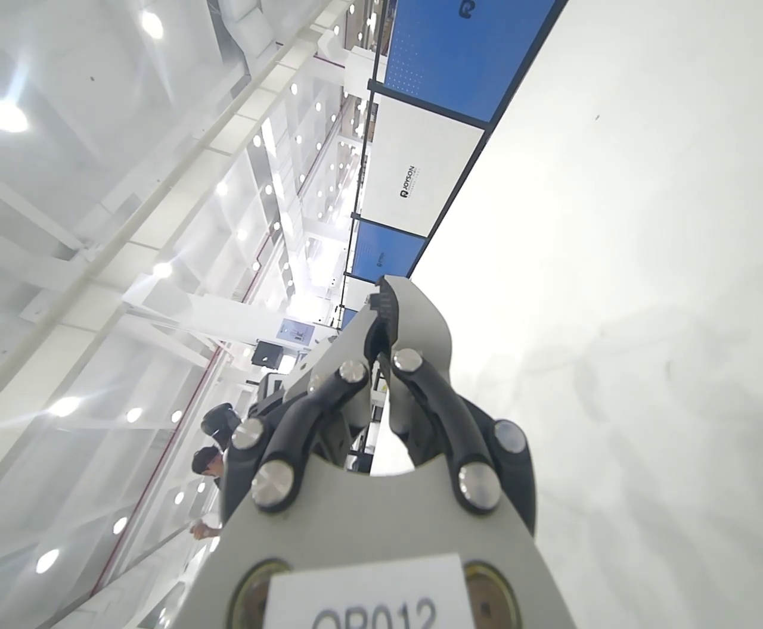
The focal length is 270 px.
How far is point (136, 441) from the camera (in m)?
4.89
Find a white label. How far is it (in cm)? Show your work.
Location: (366, 589)
Opposite edges: (268, 591), (467, 591)
Size in pixels = 467 - 268 = 199 px
Real size ≈ 3.6 cm
Distance from the camera = focal length × real size / size in pixels = 270 × 3.6 / 199 = 4.9 cm
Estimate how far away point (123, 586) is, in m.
4.58
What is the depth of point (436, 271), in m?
0.50
